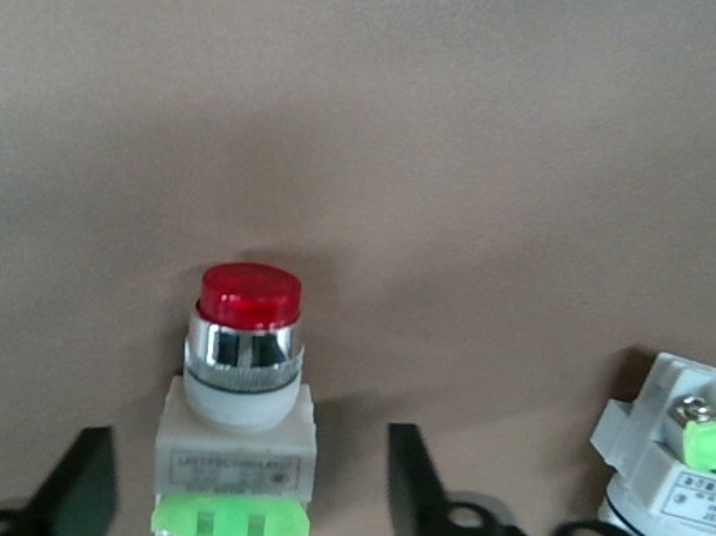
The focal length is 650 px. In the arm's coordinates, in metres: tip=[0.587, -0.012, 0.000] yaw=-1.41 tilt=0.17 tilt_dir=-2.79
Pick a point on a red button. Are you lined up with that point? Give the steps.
Red button: at (237, 445)
Going straight down, the gripper lands at: (252, 454)
Error right in the picture ≈ -0.003 m
Error up in the picture ≈ 0.015 m
Picture right, in the arm's axes = (cos(yaw), sin(yaw)) = (cos(-1.41), sin(-1.41)) = (0.160, -0.987)
Picture up, in the arm's axes = (-sin(yaw), cos(yaw)) = (0.987, 0.160)
Move = error right × picture right + error up × picture up = -0.003 × (0.160, -0.987) + 0.015 × (0.987, 0.160) = (0.014, 0.005) m
Target = tip + move = (0.587, -0.012) + (0.014, 0.005) = (0.601, -0.007) m
Length of the move = √(0.014² + 0.005²) = 0.015 m
Lined up (within 0.02 m)? 0.015 < 0.02, so yes
